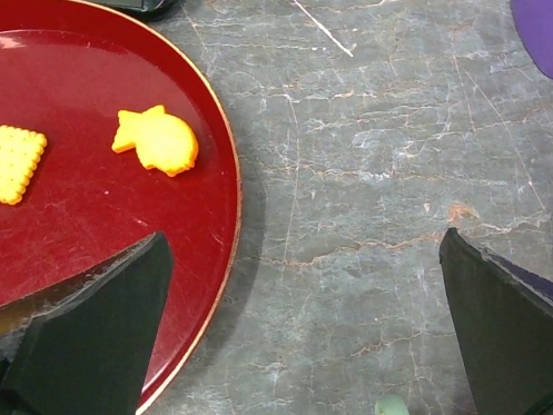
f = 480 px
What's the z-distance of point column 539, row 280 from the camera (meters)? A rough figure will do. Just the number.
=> 0.10
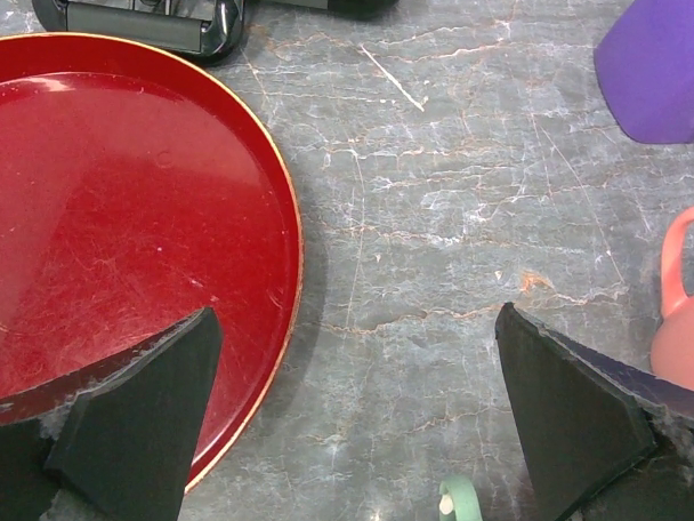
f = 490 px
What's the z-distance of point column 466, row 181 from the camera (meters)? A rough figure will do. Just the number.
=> 0.31
